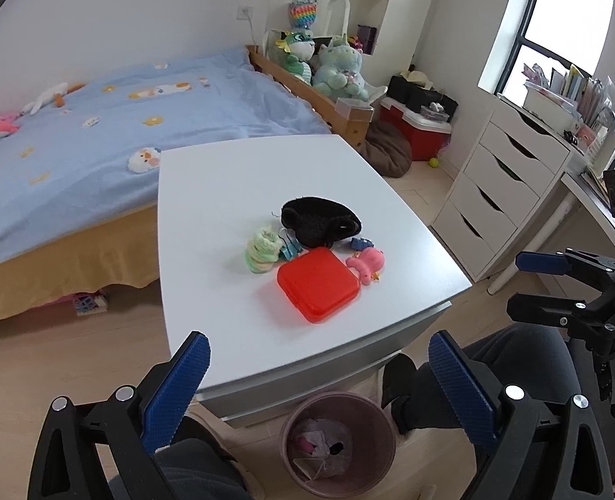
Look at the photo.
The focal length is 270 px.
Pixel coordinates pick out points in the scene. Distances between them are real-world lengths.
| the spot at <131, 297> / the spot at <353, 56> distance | 1369mm |
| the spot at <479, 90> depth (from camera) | 1195mm |
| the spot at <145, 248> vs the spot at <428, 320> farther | the spot at <145, 248> |
